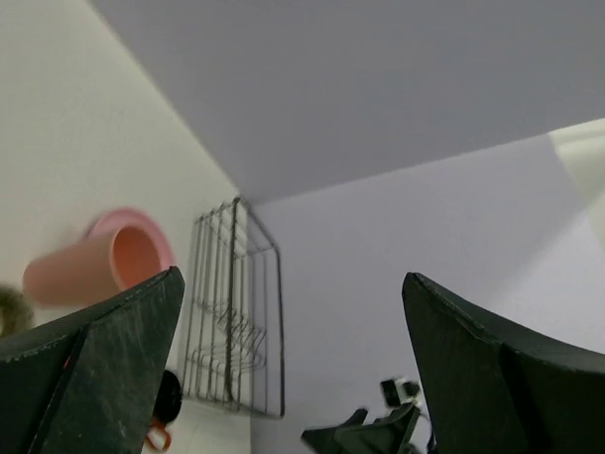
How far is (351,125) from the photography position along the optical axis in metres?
0.964

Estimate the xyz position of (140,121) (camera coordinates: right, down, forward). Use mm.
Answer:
(-291, -190, 700)

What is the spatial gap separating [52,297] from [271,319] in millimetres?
653

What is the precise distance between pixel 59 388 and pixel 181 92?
862 millimetres

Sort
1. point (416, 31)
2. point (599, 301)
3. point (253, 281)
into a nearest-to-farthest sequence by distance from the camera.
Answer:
point (416, 31) < point (599, 301) < point (253, 281)

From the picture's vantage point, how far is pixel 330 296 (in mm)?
1009

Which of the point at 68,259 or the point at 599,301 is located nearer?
the point at 68,259

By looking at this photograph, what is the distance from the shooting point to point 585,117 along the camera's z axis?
97.6cm

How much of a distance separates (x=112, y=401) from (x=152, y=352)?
0.078 feet

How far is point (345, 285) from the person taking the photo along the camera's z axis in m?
1.010

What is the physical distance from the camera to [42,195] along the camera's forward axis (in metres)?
0.469

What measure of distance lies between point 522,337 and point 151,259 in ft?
1.493

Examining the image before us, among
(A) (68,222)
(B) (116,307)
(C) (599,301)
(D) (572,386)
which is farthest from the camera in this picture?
(C) (599,301)

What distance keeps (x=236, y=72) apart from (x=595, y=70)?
0.795 metres

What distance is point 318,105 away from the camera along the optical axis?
0.904m

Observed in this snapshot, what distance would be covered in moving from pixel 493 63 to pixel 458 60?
0.262 feet

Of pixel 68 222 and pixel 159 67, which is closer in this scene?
pixel 68 222

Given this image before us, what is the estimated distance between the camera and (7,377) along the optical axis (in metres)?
0.064

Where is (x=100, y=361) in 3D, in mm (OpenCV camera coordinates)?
(-48, 32, 92)

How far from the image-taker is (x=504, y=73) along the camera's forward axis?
0.851 metres

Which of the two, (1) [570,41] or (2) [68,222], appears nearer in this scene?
(2) [68,222]

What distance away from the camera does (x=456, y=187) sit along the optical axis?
1.038 meters

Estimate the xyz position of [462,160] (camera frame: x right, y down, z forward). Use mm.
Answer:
(444, -185, 1069)
